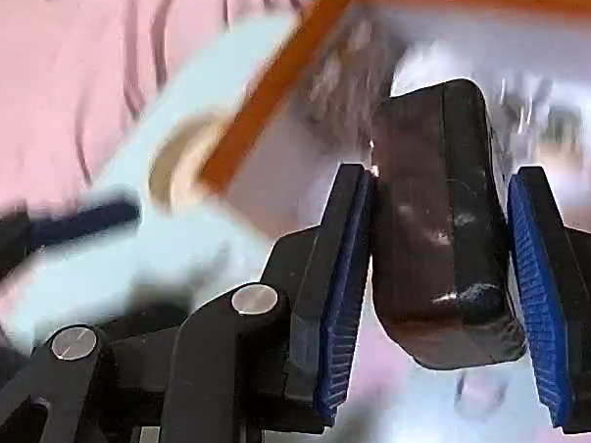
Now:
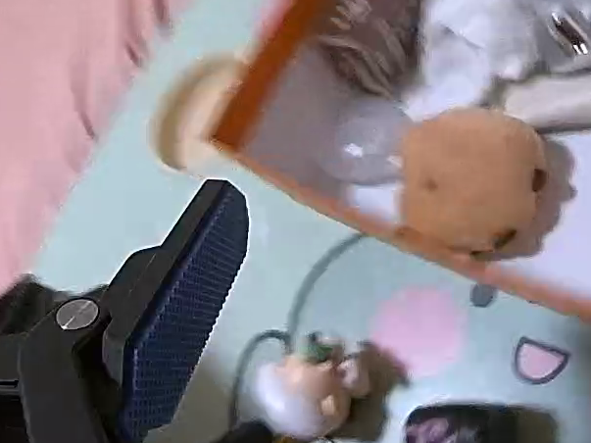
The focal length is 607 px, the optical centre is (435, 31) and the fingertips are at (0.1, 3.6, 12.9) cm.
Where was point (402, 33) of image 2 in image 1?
[371, 98]
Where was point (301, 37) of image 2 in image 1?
[283, 95]
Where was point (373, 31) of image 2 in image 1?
[346, 95]
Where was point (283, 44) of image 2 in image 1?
[270, 97]
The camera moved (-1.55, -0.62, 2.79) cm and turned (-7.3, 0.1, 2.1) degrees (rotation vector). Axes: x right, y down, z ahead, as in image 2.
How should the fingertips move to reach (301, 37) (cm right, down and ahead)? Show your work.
Same point in image 1: (283, 95)
Lens distortion: too large to triangulate
Estimated depth ≈ 24.1 cm
Right of the camera = (x - centre x) · depth / focal length = (301 - 435) · 24.1 / 607 = -5.3 cm
Down from the camera = (y - centre y) · depth / focal length = (37 - 31) · 24.1 / 607 = 0.2 cm
Offset = (right, down, depth) - fingertips = (-5.3, 0.2, 24.1) - (0.1, 3.6, 12.9) = (-5.4, -3.4, 11.2) cm
If I closed now, would that point be between the fingertips? no
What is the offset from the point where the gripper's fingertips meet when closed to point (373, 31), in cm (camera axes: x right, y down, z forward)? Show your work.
Same point in image 1: (346, 95)
Lens distortion: small
With the camera's turn undone = (346, 95) rotated by (7.3, -0.1, -2.1) degrees = (346, 21)
Parallax in x = 346 - 373 = -27 px
Pixels from centre = 346 - 435 = -89 px
Depth = (focal length · move right - pixels from centre · move ahead) / parallax = (607 · (-1.55) - (-89) · 2.79) / (-27) = (-940.85 - (-248.31)) / (-27) = -692.54 / (-27) = 25.6 cm
Right of the camera = (x - centre x) · depth / focal length = (373 - 435) · 25.6 / 607 = -2.6 cm
Down from the camera = (y - centre y) · depth / focal length = (31 - 31) · 25.6 / 607 = 0.0 cm
Offset = (right, down, depth) - fingertips = (-2.6, 0.0, 25.6) - (0.1, 3.6, 12.9) = (-2.7, -3.6, 12.7) cm
If I closed now, would that point be between the fingertips? no
